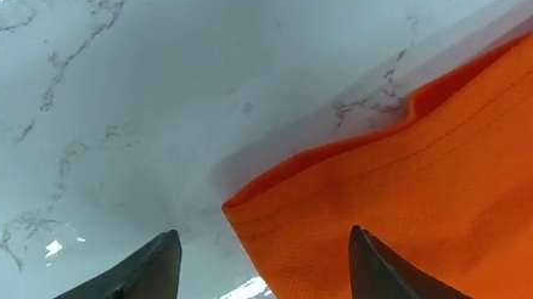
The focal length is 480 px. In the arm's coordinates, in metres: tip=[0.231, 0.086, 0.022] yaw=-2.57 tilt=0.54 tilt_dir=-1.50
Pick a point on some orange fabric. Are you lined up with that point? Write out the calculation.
Orange fabric: pixel (508, 187)
Going straight down, the gripper lands at: (256, 233)
Offset right in the image ≈ 0.093 m
Offset up in the image ≈ 0.006 m
Image right, in the arm's axes = (cos(yaw), sin(yaw)) = (cos(-2.57), sin(-2.57)) = (-0.841, -0.541)
Image up, in the arm's axes = (-sin(yaw), cos(yaw)) = (0.541, -0.841)
Move = offset right * image right + offset up * image up = 0.093 * (-0.841, -0.541) + 0.006 * (0.541, -0.841) = (-0.075, -0.055) m
Target = tip + move = (0.231, 0.086) + (-0.075, -0.055) = (0.156, 0.031) m
Length of the move = sqrt((-0.075)^2 + (-0.055)^2) = 0.093 m
Lined up (within 0.02 m)? 0.093 >= 0.02, so no
